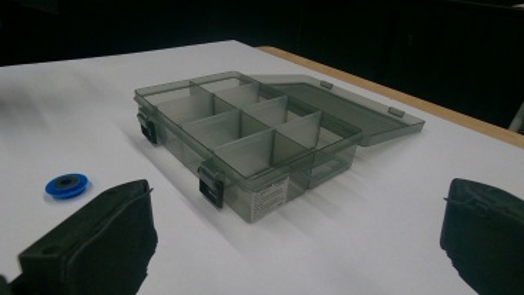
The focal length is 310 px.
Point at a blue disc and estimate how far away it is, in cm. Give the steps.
Pixel: (66, 187)
Edge pixels: (46, 186), (86, 186)
Apparent size = 86 - 46 = 40 px
Real size ≈ 2.9 cm
Distance = focal length × real size / apparent size = 310 × 2.9 / 40 = 22.5 cm
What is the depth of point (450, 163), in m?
0.324
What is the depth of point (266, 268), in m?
0.200
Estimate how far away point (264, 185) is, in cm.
20.9
